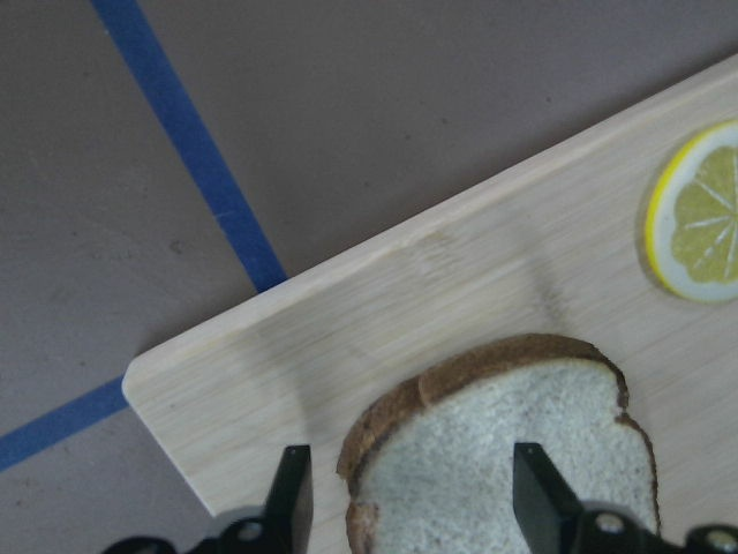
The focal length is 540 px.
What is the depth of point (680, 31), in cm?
16.4
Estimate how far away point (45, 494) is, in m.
0.165
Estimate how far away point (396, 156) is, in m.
0.157
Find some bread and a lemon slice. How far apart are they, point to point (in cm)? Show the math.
Bread: pixel (427, 456), depth ≈ 16.1 cm
Lemon slice: pixel (693, 208), depth ≈ 16.3 cm
Difference across the image ≈ 11.0 cm
Depth difference = 16.3 − 16.1 = 0.2 cm
Distance = √(difference across the image² + depth difference²) = √(11.0² + 0.2²) = 11.0 cm
